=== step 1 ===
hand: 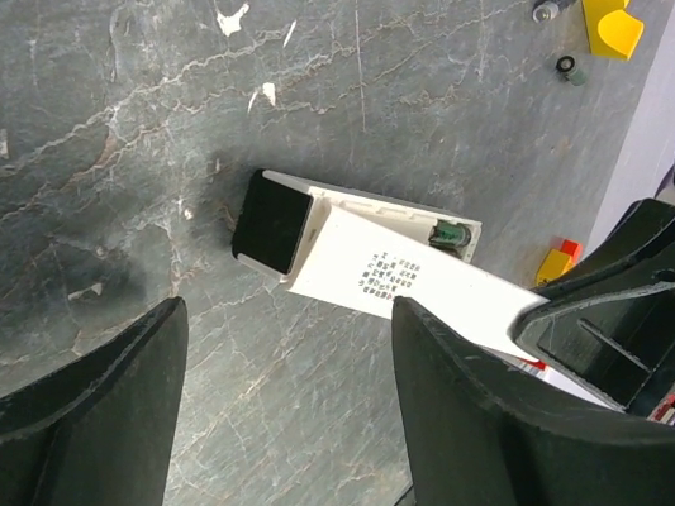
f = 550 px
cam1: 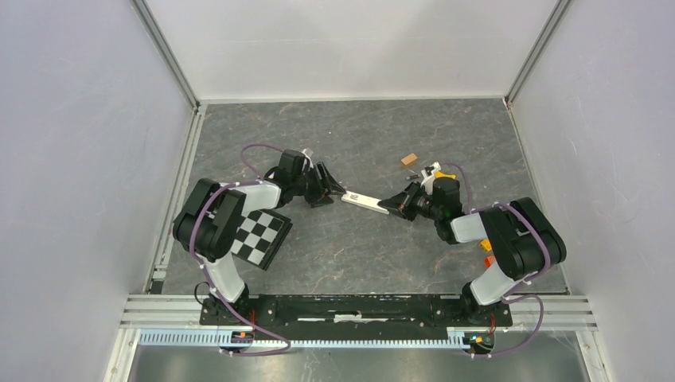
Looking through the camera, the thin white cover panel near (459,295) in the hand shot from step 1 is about 0.205 metres away.
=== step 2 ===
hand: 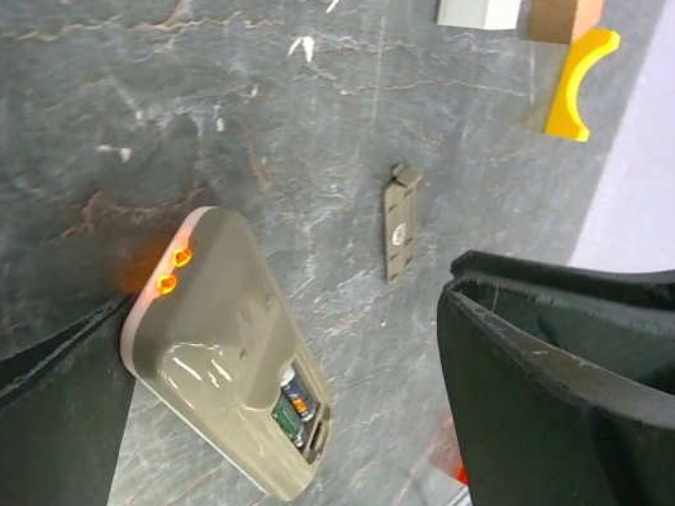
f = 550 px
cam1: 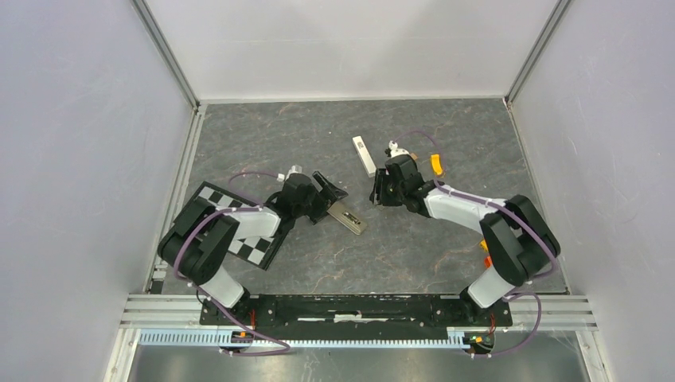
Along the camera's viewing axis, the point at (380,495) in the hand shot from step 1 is 0.394 metres out.
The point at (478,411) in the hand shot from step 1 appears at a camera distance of 0.081 metres.
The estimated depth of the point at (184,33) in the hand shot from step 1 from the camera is 0.126 metres.
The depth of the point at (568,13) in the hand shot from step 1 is 0.331 metres.
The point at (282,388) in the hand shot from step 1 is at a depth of 0.227 metres.
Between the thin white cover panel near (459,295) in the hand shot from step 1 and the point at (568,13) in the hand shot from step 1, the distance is 0.222 metres.
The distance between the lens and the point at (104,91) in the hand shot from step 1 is 0.115 metres.
